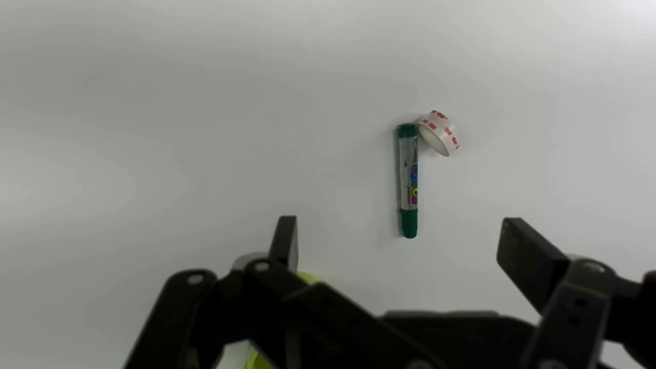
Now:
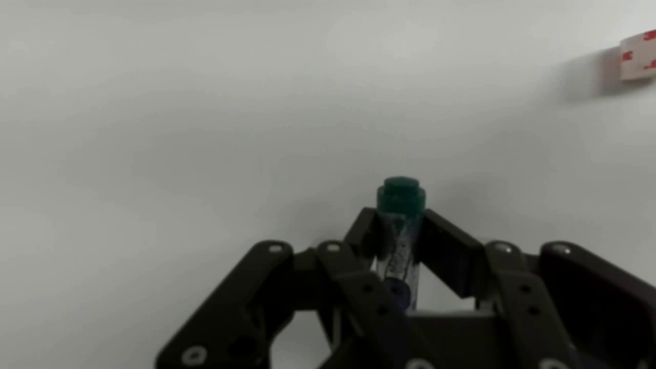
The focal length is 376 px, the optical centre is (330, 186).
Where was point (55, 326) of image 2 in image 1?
[84, 231]
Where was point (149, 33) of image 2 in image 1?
[178, 55]
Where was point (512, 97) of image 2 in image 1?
[381, 128]
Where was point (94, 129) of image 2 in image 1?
[131, 108]
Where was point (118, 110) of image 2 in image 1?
[149, 99]
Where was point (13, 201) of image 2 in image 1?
[64, 146]
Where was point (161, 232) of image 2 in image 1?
[167, 178]
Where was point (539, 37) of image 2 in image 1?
[399, 100]
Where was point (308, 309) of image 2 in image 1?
on the gripper
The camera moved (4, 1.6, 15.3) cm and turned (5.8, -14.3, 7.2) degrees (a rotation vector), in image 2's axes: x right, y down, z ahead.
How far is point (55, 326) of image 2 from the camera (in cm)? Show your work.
Same point in image 1: (84, 231)
Lens distortion: small
Corrected for the turn = (84, 231) rotated by (-5.8, 14.3, -7.2) degrees = (207, 285)
Shift in x = 207 - 55 = 152 px
Pixels from centre = 207 - 330 = -123 px
Depth = (focal length · move right - pixels from centre · move ahead) / shift = (376 · 4 - (-123) · 15.3) / 152 = (1504 - (-1881.9)) / 152 = 3385.9 / 152 = 22.3 cm
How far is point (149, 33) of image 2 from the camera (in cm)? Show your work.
Same point in image 1: (178, 55)
Lens distortion: small
Corrected for the turn = (178, 55) rotated by (-5.8, 14.3, -7.2) degrees = (270, 116)
Shift in x = 270 - 149 = 121 px
Pixels from centre = 270 - 330 = -60 px
Depth = (focal length · move right - pixels from centre · move ahead) / shift = (376 · 4 - (-60) · 15.3) / 121 = (1504 - (-918)) / 121 = 2422 / 121 = 20.0 cm
